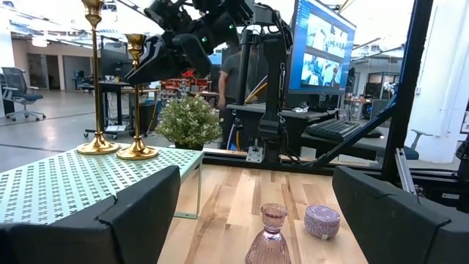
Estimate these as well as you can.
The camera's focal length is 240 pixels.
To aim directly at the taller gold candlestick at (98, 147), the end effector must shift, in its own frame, down.
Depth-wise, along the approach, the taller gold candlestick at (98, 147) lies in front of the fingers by 23 cm.
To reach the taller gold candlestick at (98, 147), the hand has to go left.
